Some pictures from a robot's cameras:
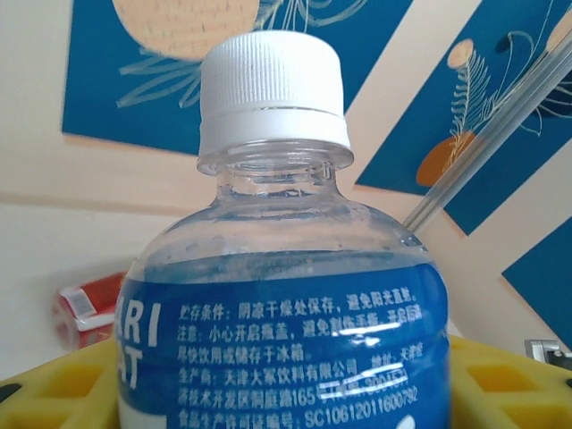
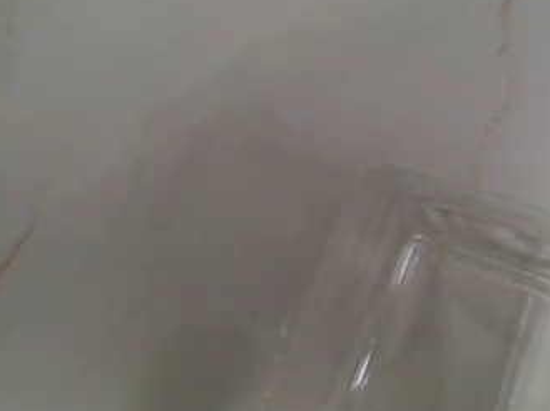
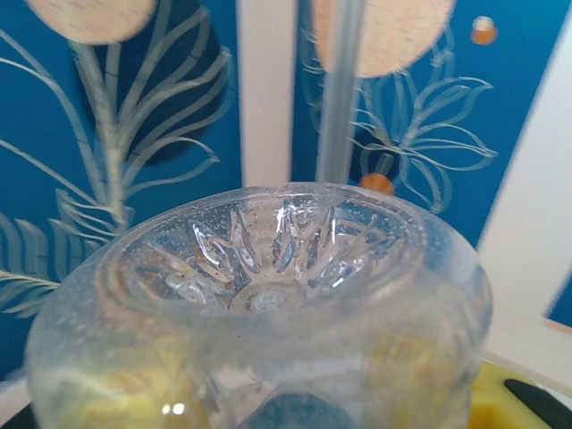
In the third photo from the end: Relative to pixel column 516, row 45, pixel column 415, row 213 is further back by 28.4 cm.
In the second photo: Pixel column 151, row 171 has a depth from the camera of 15.3 cm.
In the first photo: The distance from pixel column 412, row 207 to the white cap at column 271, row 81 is 90.9 cm.
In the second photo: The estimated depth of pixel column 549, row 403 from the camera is 14.2 cm.
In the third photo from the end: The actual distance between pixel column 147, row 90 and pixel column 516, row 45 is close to 65.8 cm.
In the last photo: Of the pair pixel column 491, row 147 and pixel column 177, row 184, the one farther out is pixel column 491, row 147.
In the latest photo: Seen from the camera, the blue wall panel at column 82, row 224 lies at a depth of 28.9 cm.
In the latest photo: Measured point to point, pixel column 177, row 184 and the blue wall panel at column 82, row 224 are 10.2 cm apart.
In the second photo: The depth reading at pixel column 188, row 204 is 15.2 cm.
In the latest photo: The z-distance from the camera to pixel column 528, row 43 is 43.4 cm.
